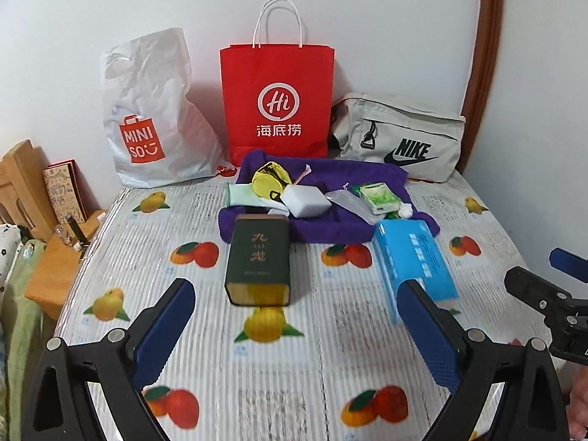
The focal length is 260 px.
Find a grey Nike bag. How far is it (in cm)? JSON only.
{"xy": [400, 142], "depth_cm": 53.0}
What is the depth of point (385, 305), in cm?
33.5
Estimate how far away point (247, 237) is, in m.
0.339
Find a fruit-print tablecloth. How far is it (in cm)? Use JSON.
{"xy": [300, 378], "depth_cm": 25.3}
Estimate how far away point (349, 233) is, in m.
0.408
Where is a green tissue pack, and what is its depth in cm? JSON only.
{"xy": [379, 198], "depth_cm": 45.2}
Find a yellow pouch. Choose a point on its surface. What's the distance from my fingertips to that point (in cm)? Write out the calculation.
Where the fingertips would meet: at (295, 276), depth: about 13.1 cm
Yellow pouch: at (268, 179), depth: about 43.1 cm
Ahead = object depth - fingertip depth = 43.1 - 13.1 = 30.0 cm
Right of the fingertips: about -4.6 cm
Down from the fingertips: about -8.6 cm
Distance = sqrt(ahead^2 + right^2 + down^2) = sqrt(30.0^2 + (-4.6)^2 + (-8.6)^2) = 31.5 cm
